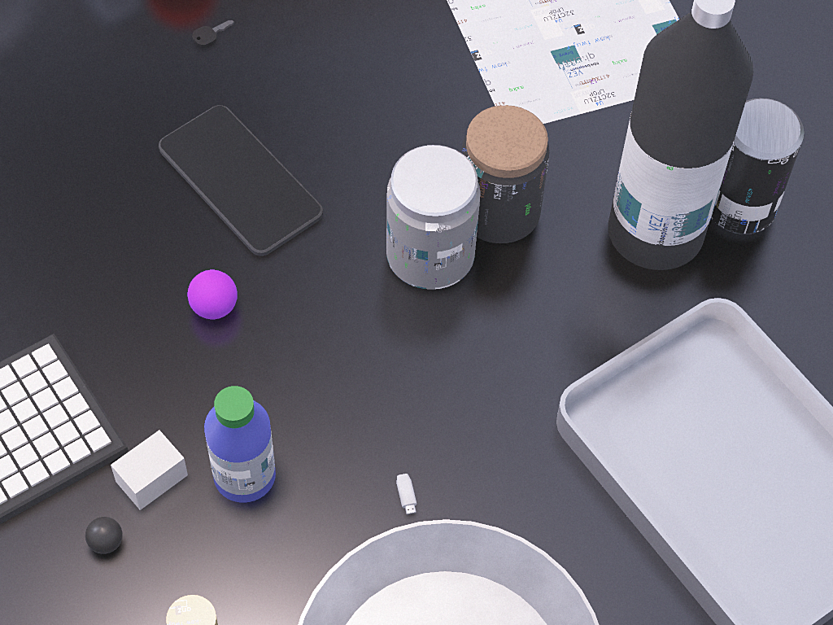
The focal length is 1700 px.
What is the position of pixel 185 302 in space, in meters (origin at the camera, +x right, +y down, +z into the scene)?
(-0.203, -0.009, 1.497)

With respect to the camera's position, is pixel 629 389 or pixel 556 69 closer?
pixel 629 389

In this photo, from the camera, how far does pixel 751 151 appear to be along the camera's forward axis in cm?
144.5

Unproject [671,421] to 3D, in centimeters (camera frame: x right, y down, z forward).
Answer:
(21.6, 9.3, 144.2)

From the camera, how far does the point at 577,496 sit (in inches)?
55.44

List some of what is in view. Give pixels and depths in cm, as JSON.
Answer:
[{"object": "can", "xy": [758, 167], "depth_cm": 145.4}, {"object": "jar", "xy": [508, 171], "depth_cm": 143.9}]

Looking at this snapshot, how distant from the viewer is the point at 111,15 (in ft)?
5.457

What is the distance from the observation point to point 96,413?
1422 mm

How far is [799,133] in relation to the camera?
145.4 centimetres

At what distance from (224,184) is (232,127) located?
0.213 ft

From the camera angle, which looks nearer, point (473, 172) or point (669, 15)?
point (473, 172)

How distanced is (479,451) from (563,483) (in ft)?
0.246

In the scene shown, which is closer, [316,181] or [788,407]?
[788,407]

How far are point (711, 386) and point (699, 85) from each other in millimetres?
282

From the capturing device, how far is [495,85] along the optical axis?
1.628 metres

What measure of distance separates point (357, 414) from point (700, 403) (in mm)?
293

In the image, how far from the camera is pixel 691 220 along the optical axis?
1463mm

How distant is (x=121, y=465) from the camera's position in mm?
1379
